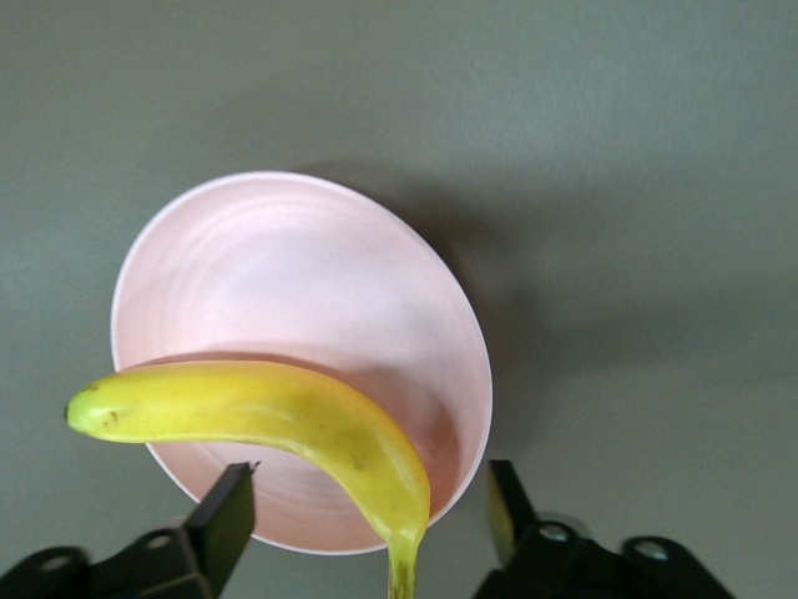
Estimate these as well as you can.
> How far should you strafe to line up with the pink plate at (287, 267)?
A: right by 5cm
B: left by 5cm
B
> How far should you strafe to line up with the banana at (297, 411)?
A: right by 4cm
B: left by 4cm
B
> What is the forward (approach-axis) distance from the jaw tips to the banana?
A: 4cm
B: 8cm
C: 6cm
C
